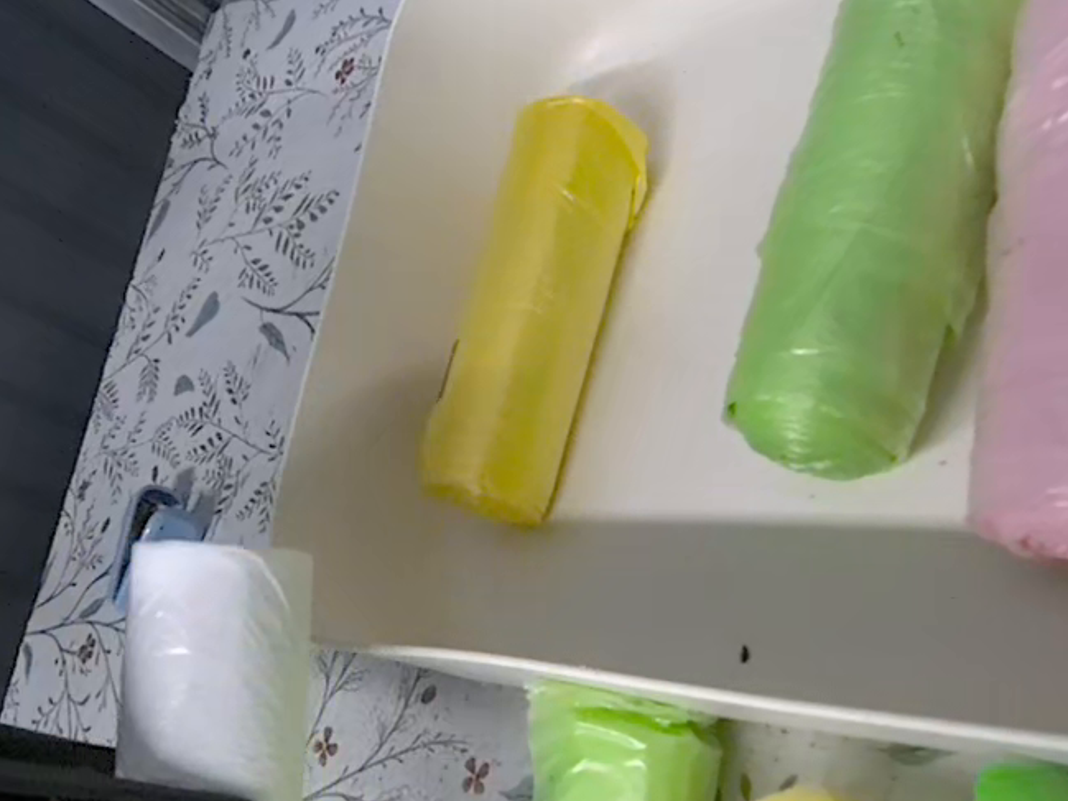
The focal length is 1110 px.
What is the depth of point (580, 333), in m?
0.361
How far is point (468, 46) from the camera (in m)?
0.401
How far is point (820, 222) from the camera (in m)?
0.272
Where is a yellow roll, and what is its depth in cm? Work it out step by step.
Pixel: (575, 168)
Endpoints: (475, 510), (598, 100)
Size in the image = √((598 - 475)² + (510 - 100)²) = 428 px
Real size ≈ 13.1 cm
Distance from the camera = focal length × real size / size in the image = 1110 × 13.1 / 428 = 34.0 cm
